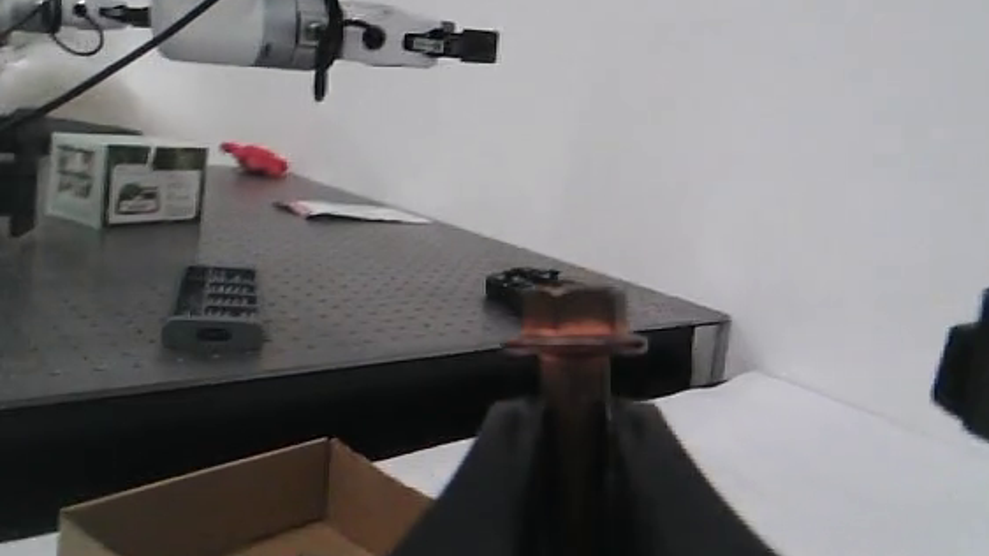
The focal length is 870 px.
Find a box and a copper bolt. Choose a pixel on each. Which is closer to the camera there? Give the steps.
Box: pixel (111, 178), depth ~ 97.0 cm
Copper bolt: pixel (576, 328), depth ~ 11.9 cm
Compare the depths: 11.9 < 97.0
Answer: copper bolt
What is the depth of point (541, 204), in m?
1.201
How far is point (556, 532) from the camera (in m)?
0.113
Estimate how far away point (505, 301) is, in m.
0.875
